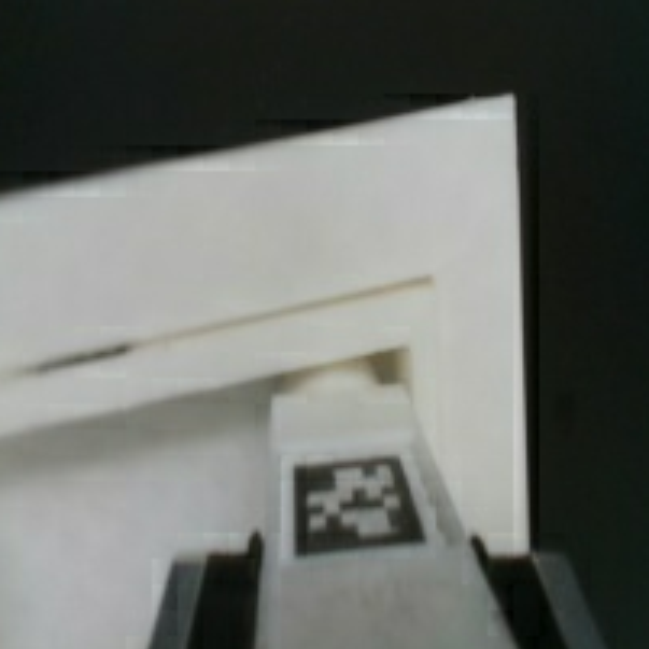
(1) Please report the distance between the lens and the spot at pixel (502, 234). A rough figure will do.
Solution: In camera coordinates, the spot at pixel (502, 234) has a depth of 11 centimetres.
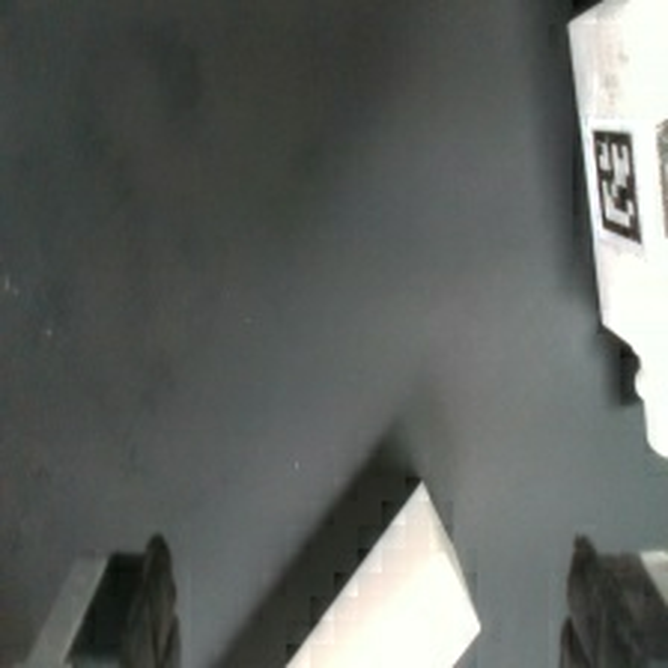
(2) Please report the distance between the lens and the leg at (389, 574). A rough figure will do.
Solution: In camera coordinates, the leg at (389, 574) has a depth of 16 centimetres.
